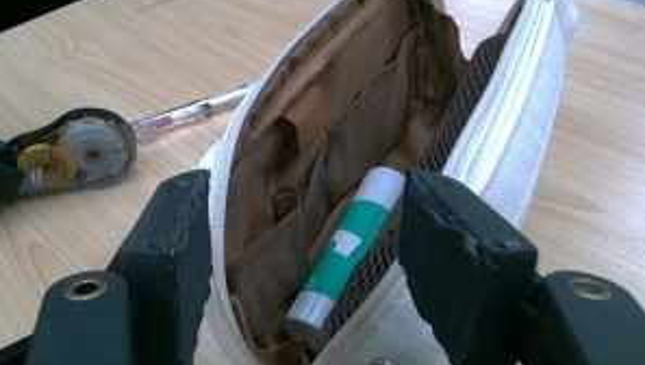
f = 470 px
Distance from camera to the spot at (517,187): does it exceed 0.065 m?
Yes

Distance from camera to the spot at (472,107): does it exceed 0.08 m?
Yes

Distance from camera to the spot at (557,131): does it exceed 0.74 m?
No

Distance from camera to the spot at (315,157): does it exceed 0.1 m?
Yes

Distance from camera to the spot at (226,307): does it exceed 0.06 m?
Yes

